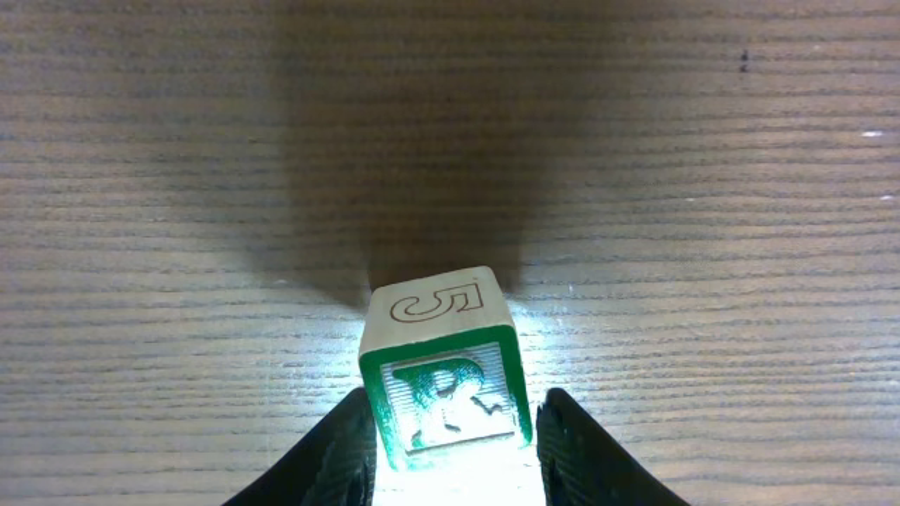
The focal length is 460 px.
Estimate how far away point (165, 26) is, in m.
0.09
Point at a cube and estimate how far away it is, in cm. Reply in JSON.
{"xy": [439, 346], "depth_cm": 8.5}
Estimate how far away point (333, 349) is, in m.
0.12
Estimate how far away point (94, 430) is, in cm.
12.0
